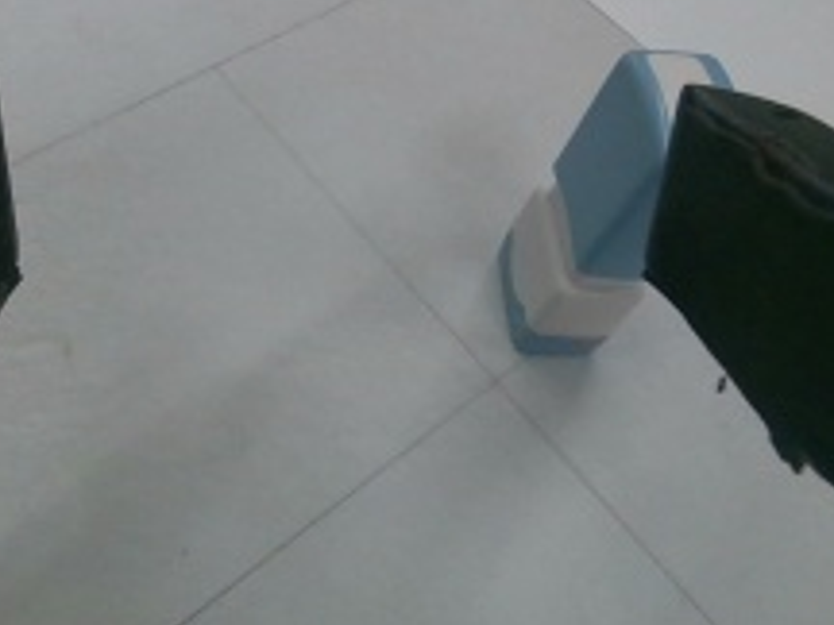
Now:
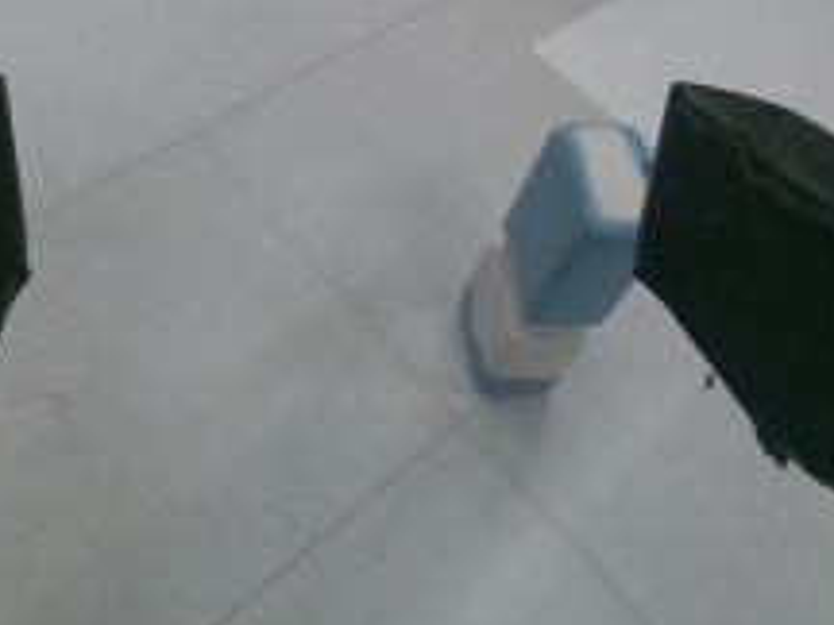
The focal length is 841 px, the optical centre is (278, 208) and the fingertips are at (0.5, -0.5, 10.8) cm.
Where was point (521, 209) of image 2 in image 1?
[575, 150]
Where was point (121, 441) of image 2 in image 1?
[129, 389]
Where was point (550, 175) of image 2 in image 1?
[614, 109]
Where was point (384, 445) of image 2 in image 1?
[413, 402]
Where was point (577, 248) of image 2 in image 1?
[646, 187]
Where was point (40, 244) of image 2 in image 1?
[47, 184]
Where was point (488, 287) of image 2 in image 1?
[532, 236]
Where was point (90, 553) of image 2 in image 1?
[93, 507]
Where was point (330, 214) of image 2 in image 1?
[360, 154]
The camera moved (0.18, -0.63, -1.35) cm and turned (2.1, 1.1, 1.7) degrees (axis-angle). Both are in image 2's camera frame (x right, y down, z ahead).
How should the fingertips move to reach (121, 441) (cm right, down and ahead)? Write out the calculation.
In image 1: (129, 389)
Lens distortion: small
Without the rotation = (129, 389) rotated by (-2.1, -1.1, -1.7) degrees = (117, 427)
Shift in y = 427 - 441 = -14 px
Pixels from centre = 427 - 208 = 219 px
Depth = (focal length × move down - pixels from centre × move ahead) / shift = (841 × (-0.63) - 219 × (-1.35)) / (-14) = (-529.83 - (-295.65)) / (-14) = -234.18 / (-14) = 16.7 cm
Right of the camera = (x - centre x) × depth / focal length = (121 - 278) × 16.7 / 841 = -3.1 cm
Down from the camera = (y - centre y) × depth / focal length = (441 - 208) × 16.7 / 841 = 4.6 cm
Offset = (right, down, depth) - fingertips = (-3.1, 4.6, 16.7) - (0.5, -0.5, 10.8) = (-3.6, 5.1, 5.9) cm
Between the fingers? no
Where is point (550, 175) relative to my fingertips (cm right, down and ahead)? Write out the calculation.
In image 1: (614, 109)
Lens distortion: small
Without the rotation = (614, 109) rotated by (-2.1, -1.1, -1.7) degrees = (592, 131)
Shift in y = 131 - 175 = -44 px
Pixels from centre = 131 - 208 = -77 px
Depth = (focal length × move down - pixels from centre × move ahead) / shift = (841 × (-0.63) - (-77) × (-1.35)) / (-44) = (-529.83 - 103.95) / (-44) = -633.78 / (-44) = 14.4 cm
Right of the camera = (x - centre x) × depth / focal length = (550 - 278) × 14.4 / 841 = 4.7 cm
Down from the camera = (y - centre y) × depth / focal length = (175 - 208) × 14.4 / 841 = -0.6 cm
Offset = (right, down, depth) - fingertips = (4.7, -0.6, 14.4) - (0.5, -0.5, 10.8) = (4.2, -0.1, 3.6) cm
Between the fingers? no
